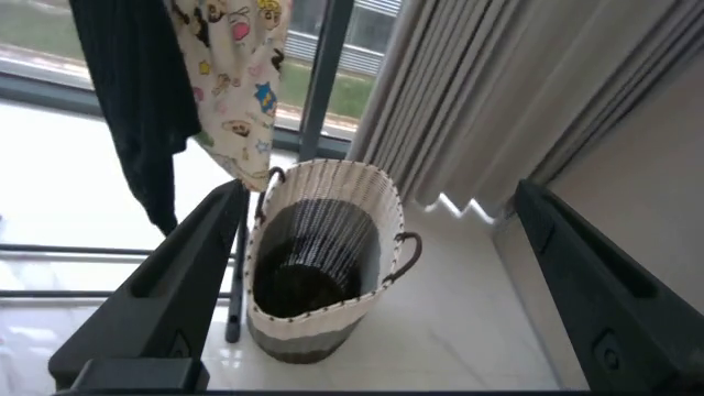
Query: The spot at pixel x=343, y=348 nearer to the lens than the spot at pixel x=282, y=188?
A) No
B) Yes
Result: A
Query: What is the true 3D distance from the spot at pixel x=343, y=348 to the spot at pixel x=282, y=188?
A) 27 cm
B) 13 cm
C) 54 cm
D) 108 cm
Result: C
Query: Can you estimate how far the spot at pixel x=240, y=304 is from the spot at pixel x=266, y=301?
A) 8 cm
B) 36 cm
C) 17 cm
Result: A
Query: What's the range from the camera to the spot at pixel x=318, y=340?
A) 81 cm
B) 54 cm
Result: A
